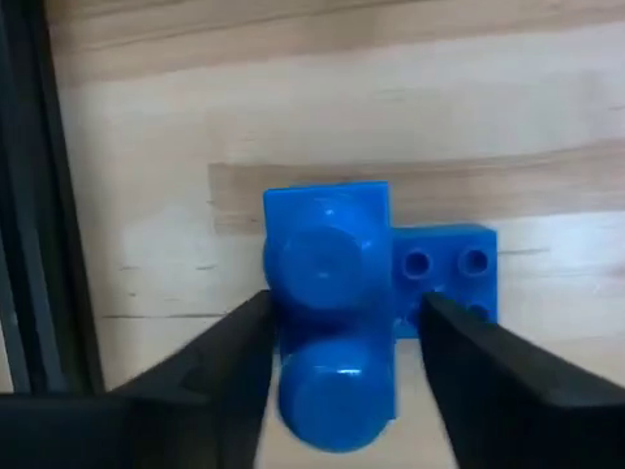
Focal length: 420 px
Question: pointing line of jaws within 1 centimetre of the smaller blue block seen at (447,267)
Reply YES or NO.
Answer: NO

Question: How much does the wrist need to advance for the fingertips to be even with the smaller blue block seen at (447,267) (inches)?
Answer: 0.6

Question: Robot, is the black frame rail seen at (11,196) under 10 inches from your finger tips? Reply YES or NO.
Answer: YES

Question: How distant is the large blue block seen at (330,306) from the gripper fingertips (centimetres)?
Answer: 1.9

